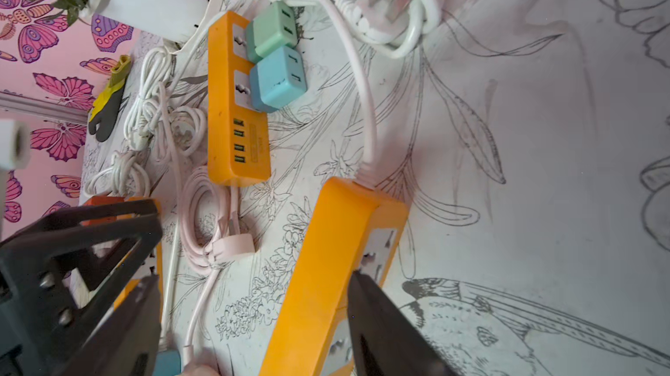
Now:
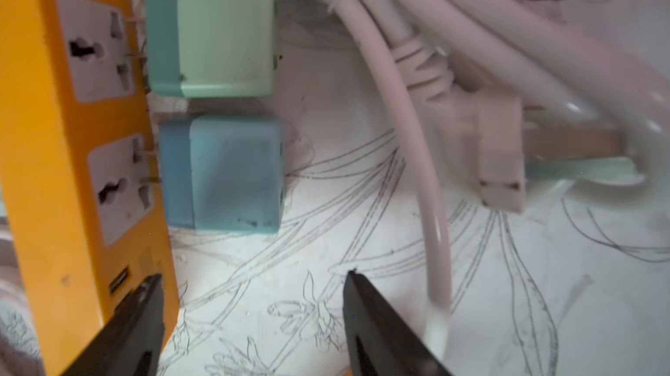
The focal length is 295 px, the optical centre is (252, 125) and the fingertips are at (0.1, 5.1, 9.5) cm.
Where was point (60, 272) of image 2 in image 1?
[218, 110]
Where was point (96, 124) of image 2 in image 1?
[236, 62]
